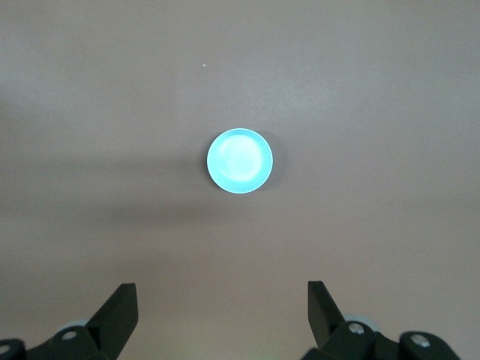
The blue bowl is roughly 0.12 m across.
